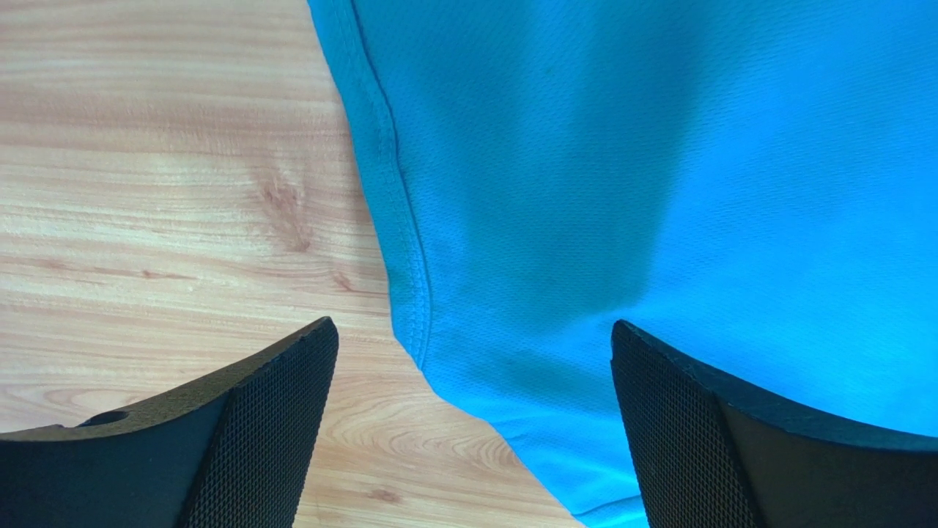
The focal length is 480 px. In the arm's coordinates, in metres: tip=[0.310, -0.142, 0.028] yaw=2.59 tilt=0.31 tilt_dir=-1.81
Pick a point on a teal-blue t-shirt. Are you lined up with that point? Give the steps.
Teal-blue t-shirt: at (649, 163)
Going straight down, the gripper lands at: (478, 295)
Error right in the picture ~ 0.048 m
Error up in the picture ~ 0.050 m
Picture right, in the arm's axes = (cos(yaw), sin(yaw)) = (cos(2.59), sin(2.59)) = (-0.852, 0.524)
Picture up, in the arm's axes = (-sin(yaw), cos(yaw)) = (-0.524, -0.852)
Move = error right * picture right + error up * picture up = 0.048 * (-0.852, 0.524) + 0.050 * (-0.524, -0.852) = (-0.067, -0.017) m
Target = tip + move = (0.310, -0.142) + (-0.067, -0.017) = (0.243, -0.159) m
Length of the move = sqrt((-0.067)**2 + (-0.017)**2) = 0.069 m
Lined up (within 0.02 m)? 0.069 >= 0.02, so no
